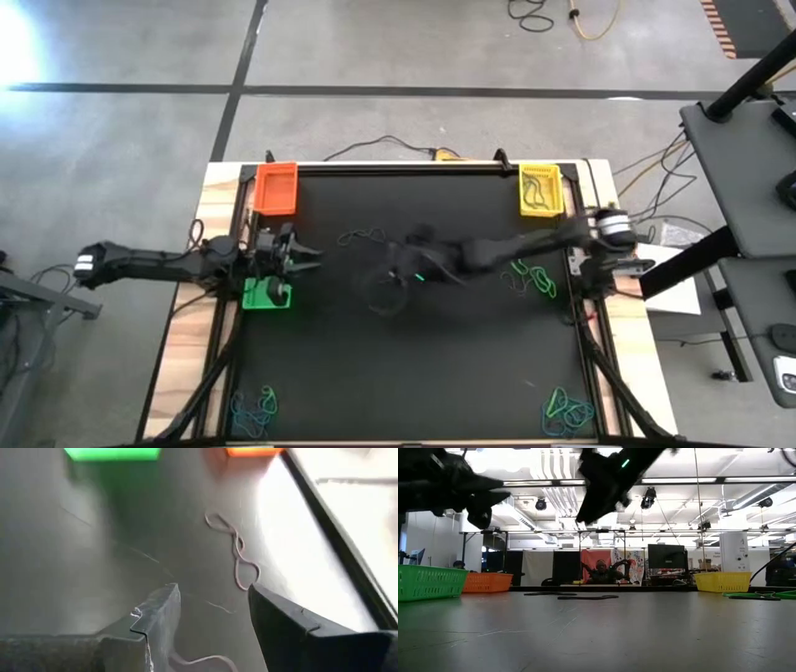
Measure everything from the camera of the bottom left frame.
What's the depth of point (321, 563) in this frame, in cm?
33.9 cm
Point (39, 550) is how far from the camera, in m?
0.226 m
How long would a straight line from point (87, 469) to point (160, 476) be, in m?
0.105 m
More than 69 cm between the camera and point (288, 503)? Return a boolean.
False
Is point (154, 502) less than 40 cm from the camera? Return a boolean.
True
